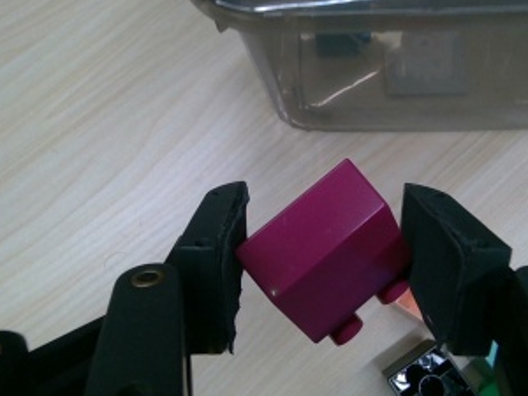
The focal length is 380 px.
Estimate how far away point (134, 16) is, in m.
0.278
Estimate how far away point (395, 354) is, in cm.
20.6
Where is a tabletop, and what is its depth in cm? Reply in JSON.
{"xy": [80, 117], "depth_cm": 25.9}
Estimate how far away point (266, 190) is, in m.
0.235
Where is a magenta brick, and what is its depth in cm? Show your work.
Location: (319, 249)
Endpoints: (276, 307), (391, 212)
Apparent size = sqrt((391 - 276)^2 + (307 - 212)^2) = 149 px
Actual size ≈ 3.5 cm
Distance from the camera = focal length * actual size / apparent size = 380 * 3.5 / 149 = 8.9 cm
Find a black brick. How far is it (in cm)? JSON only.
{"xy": [432, 386], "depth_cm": 18.6}
